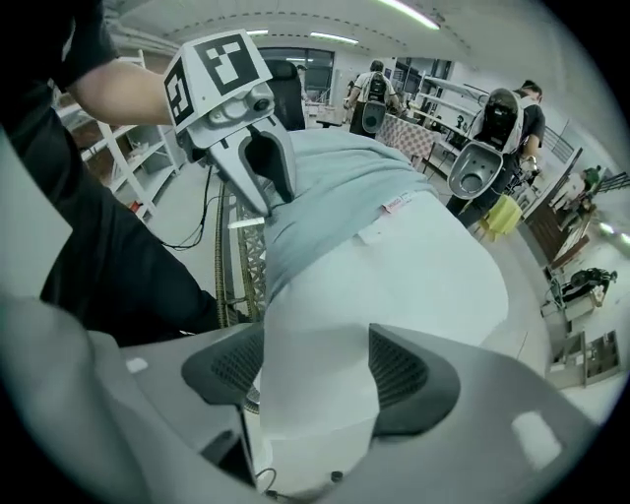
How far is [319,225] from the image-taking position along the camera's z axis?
0.560ft

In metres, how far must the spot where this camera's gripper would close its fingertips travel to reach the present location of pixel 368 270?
0.083

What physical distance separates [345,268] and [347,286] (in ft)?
0.065

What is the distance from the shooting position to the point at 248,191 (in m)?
0.142

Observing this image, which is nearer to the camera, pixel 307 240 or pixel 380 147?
pixel 307 240

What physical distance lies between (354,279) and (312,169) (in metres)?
0.177

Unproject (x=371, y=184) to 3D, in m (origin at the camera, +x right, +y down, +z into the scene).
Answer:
(0.086, -0.101, 0.201)

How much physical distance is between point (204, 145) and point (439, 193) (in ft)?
9.441

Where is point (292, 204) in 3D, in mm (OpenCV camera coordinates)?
(-27, -62, 186)

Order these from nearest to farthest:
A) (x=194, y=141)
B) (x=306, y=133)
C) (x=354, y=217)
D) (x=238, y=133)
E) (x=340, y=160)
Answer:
(x=194, y=141)
(x=238, y=133)
(x=354, y=217)
(x=340, y=160)
(x=306, y=133)

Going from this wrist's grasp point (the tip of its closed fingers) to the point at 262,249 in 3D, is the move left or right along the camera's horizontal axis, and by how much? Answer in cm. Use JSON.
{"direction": "left", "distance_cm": 10.4}

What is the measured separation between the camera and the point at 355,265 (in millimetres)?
150

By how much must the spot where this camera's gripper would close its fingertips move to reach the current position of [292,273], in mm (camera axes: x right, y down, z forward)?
(-15, -31, 45)

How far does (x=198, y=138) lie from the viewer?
0.093 meters

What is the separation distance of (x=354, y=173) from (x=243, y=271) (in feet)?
0.874

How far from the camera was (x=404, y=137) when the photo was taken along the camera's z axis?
1567 mm

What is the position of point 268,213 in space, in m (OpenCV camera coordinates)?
(-0.053, -0.045, 0.165)

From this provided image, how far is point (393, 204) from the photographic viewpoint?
18.6 centimetres

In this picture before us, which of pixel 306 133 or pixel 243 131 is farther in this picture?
pixel 306 133

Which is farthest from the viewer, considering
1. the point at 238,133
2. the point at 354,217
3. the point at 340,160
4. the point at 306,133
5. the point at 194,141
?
the point at 306,133

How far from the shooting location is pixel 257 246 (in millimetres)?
312

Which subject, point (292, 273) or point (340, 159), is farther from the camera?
point (340, 159)

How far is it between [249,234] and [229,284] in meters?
0.124

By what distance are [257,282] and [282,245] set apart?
13.9 cm

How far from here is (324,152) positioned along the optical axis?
241 mm

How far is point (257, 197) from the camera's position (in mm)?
151
